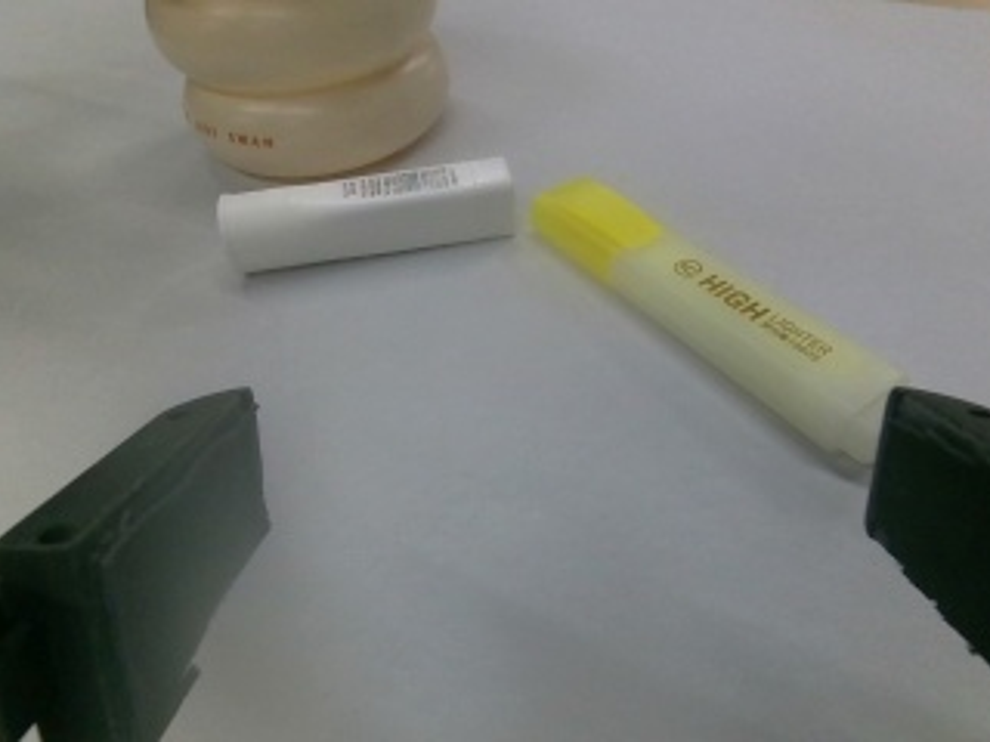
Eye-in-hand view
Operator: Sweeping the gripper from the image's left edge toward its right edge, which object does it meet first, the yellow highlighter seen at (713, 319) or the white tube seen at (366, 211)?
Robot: the white tube
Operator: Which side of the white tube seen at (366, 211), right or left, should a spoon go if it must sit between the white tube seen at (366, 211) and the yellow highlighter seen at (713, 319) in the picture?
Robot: right
